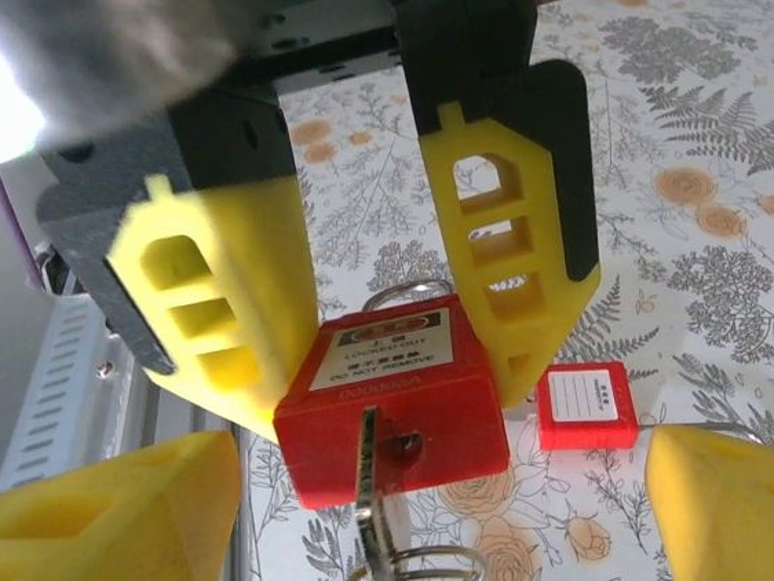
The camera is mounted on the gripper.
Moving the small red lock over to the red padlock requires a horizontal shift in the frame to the left.
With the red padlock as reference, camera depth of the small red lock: farther.
